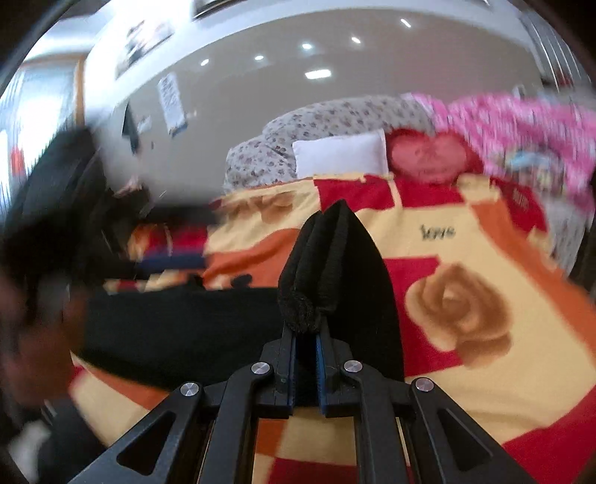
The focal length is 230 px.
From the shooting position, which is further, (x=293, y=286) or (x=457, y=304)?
(x=457, y=304)

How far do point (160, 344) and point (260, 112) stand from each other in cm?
143.2

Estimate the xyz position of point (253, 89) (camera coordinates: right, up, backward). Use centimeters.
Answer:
(-28.9, 109.8, -111.2)

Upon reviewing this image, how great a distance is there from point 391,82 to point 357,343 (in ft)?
4.948

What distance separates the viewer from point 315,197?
0.386m

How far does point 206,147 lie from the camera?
131.9cm

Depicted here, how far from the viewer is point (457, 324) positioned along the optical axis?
0.493ft

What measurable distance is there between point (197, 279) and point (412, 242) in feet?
0.915

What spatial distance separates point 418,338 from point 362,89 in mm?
1426

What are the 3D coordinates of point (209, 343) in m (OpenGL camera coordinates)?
(-0.074, -0.065, -0.171)

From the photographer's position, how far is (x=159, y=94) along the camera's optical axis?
114.0 cm

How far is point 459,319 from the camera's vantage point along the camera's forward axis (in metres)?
0.154

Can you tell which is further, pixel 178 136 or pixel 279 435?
pixel 178 136

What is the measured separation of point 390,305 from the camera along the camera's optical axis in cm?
14.6

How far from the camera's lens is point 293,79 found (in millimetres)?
1059

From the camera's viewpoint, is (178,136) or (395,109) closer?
(395,109)

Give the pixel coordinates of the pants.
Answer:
(328,261)

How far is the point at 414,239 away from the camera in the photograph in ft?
0.902
